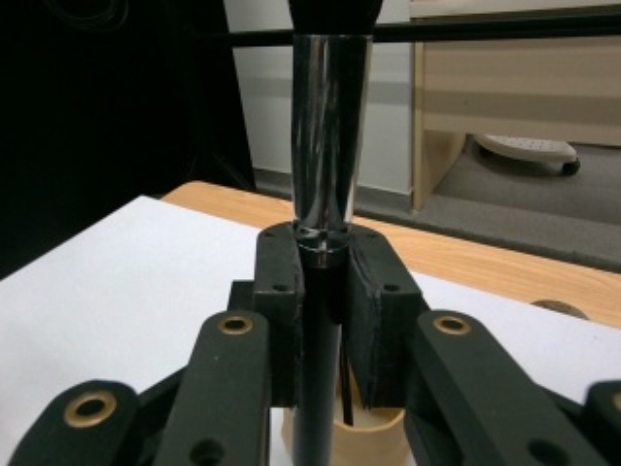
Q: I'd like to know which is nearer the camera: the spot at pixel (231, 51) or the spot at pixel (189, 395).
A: spot at pixel (189, 395)
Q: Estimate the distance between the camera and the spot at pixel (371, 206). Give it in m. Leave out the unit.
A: 1.69
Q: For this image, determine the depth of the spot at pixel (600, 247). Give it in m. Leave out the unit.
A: 1.36
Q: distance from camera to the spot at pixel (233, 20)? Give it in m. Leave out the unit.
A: 1.47
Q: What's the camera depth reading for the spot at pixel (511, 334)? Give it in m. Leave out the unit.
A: 0.34
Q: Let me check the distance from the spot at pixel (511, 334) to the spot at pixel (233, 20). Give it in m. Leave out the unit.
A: 1.47
